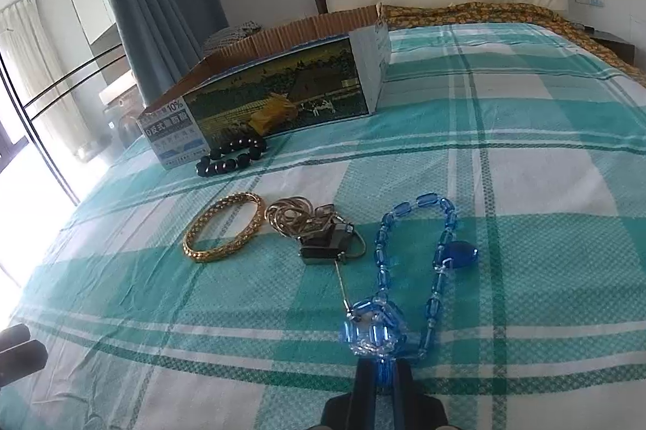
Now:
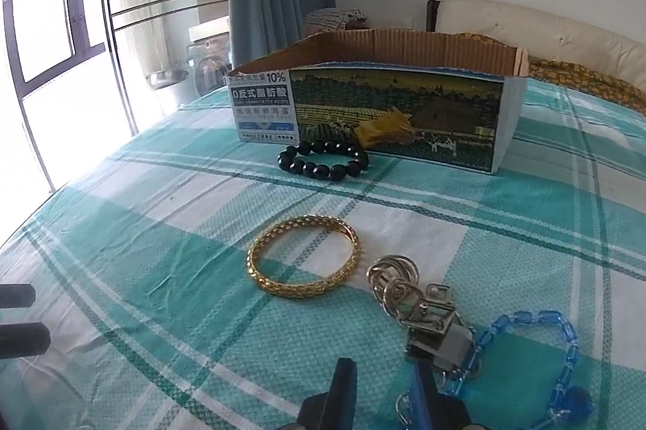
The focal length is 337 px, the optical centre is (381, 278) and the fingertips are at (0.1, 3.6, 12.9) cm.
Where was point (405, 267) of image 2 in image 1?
[297, 202]
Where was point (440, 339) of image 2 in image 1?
[327, 239]
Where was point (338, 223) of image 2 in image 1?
[246, 195]
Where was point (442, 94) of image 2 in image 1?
[304, 67]
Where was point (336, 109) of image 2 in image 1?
[230, 112]
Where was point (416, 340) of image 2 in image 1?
[306, 244]
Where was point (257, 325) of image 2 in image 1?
[198, 287]
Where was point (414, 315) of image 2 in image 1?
[303, 229]
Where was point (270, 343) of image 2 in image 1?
[209, 294]
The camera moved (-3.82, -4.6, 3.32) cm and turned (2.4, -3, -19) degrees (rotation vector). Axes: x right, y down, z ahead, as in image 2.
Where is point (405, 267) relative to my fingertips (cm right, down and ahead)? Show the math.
Match in image 1: (297, 202)
Lens distortion: small
With the camera's turn undone = (297, 202) rotated by (-2.4, 3, 19) degrees = (342, 197)
Disparity in y = 197 - 267 = -70 px
Pixels from centre = 197 - 278 = -81 px
Depth = (focal length · move down - pixels from centre · move ahead) / disparity = (337 · (-4.6) - (-81) · 3.32) / (-70) = (-1550.2 - (-268.92)) / (-70) = -1281.28 / (-70) = 18.3 cm
Right of the camera = (x - centre x) · depth / focal length = (405 - 381) · 18.3 / 337 = 1.3 cm
Down from the camera = (y - centre y) · depth / focal length = (267 - 278) · 18.3 / 337 = -0.6 cm
From the fingertips = (right, down, depth) - fingertips = (1.3, -0.6, 18.3) - (0.1, 3.6, 12.9) = (1.2, -4.2, 5.4) cm
Between the fingers? no
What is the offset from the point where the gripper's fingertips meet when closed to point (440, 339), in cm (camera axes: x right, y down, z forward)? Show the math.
Match in image 1: (327, 239)
Lens distortion: small
With the camera's turn undone = (327, 239) rotated by (-2.4, 3, 19) degrees = (358, 241)
Disparity in y = 241 - 339 = -98 px
Pixels from centre = 241 - 278 = -37 px
Depth = (focal length · move down - pixels from centre · move ahead) / disparity = (337 · (-4.6) - (-37) · 3.32) / (-98) = (-1550.2 - (-122.84)) / (-98) = -1427.36 / (-98) = 14.6 cm
Right of the camera = (x - centre x) · depth / focal length = (440 - 381) · 14.6 / 337 = 2.6 cm
Down from the camera = (y - centre y) · depth / focal length = (339 - 278) · 14.6 / 337 = 2.6 cm
From the fingertips = (right, down, depth) - fingertips = (2.6, 2.6, 14.6) - (0.1, 3.6, 12.9) = (2.5, -1.0, 1.7) cm
Between the fingers? no
